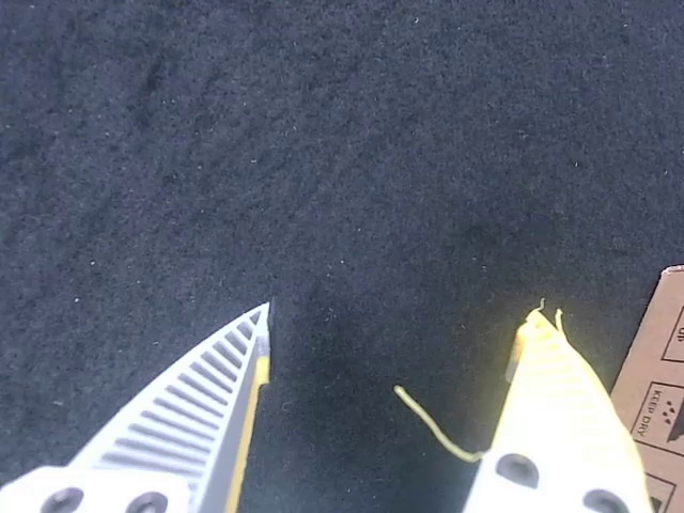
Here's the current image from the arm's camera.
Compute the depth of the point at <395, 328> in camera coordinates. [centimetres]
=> Approximately 16.8 centimetres.
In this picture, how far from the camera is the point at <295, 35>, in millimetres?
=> 172 millimetres, roughly.
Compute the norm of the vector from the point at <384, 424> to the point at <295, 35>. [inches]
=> approx 5.4 inches
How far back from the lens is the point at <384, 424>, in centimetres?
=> It's 16.3 centimetres away.
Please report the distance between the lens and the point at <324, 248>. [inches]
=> That's 6.5 inches.
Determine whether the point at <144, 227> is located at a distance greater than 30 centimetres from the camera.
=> no
